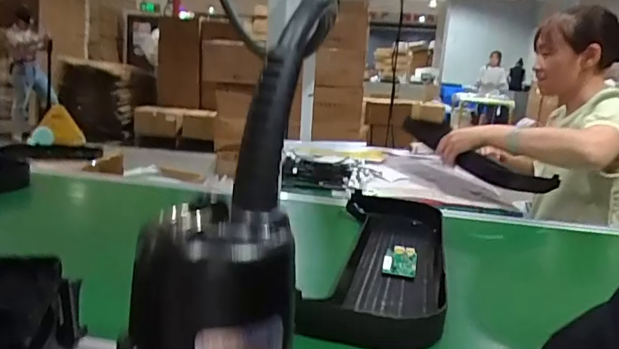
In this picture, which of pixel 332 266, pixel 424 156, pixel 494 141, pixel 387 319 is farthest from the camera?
pixel 424 156

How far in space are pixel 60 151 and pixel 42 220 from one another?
1.60 m

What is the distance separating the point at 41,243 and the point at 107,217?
0.460 feet

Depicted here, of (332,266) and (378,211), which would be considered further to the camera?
(378,211)

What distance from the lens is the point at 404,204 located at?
0.99 meters

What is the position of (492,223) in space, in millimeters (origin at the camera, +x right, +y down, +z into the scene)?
(383, 103, 1009)

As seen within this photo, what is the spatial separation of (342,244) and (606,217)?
0.74 m

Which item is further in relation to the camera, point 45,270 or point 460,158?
point 460,158

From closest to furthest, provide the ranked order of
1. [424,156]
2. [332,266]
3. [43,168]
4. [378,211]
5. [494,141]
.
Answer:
1. [332,266]
2. [378,211]
3. [494,141]
4. [424,156]
5. [43,168]

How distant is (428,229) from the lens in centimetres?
95.9

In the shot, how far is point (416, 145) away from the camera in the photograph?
1724mm

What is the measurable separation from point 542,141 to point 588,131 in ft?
0.36

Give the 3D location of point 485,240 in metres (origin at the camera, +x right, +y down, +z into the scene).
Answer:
(0.335, 0.125, 0.916)

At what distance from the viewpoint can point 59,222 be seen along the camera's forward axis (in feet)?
3.31

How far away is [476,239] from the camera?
0.91 meters

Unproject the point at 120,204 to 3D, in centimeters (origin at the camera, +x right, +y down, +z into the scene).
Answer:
(-40.6, 6.5, 102.8)

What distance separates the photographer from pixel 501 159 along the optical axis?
1338 millimetres

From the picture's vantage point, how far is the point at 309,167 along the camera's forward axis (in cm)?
128.2

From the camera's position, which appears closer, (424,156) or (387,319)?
(387,319)

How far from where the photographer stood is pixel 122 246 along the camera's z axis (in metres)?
1.04

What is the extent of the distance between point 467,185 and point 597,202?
30.1 cm

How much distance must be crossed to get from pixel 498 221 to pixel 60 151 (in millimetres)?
2185

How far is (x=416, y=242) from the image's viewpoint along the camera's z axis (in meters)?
0.86
